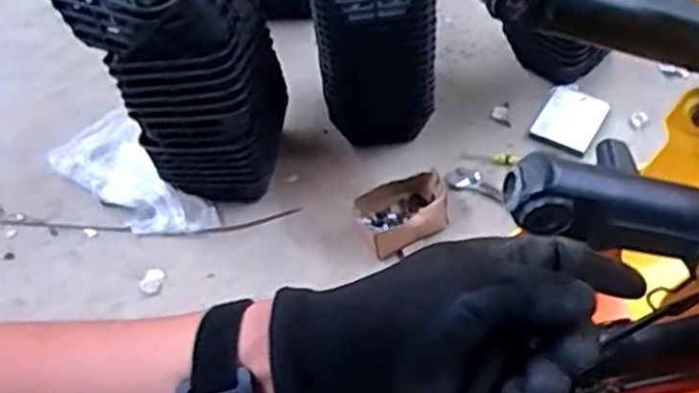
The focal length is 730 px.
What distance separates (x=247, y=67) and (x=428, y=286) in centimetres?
131.8

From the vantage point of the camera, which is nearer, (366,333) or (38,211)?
(366,333)

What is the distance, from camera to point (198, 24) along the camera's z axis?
1464mm

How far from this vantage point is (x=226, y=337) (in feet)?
1.10

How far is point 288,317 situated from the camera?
315 mm

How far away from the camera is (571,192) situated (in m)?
0.28

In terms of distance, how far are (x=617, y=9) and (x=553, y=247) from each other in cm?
13.8

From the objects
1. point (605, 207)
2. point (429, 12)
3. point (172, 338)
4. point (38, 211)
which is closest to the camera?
point (605, 207)

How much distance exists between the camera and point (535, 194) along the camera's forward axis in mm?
284

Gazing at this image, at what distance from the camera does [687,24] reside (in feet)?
1.26

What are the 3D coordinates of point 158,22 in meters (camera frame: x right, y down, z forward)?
(-0.352, -0.327, 1.470)

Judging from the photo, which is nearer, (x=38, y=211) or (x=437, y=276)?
(x=437, y=276)

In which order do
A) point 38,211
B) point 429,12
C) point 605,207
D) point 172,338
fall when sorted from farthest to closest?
point 38,211, point 429,12, point 172,338, point 605,207

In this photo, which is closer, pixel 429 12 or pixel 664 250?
pixel 664 250

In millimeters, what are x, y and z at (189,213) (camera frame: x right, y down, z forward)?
(-372, 46, 1821)

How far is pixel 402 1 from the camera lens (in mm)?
1502

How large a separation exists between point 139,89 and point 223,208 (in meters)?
0.38

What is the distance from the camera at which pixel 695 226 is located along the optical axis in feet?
0.96

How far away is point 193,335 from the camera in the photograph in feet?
1.11

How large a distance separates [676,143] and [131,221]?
5.076 feet

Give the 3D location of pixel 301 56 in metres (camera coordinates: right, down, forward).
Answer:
(-0.117, -0.375, 2.026)

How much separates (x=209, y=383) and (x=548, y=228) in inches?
6.36

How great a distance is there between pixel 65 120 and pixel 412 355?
1882 mm
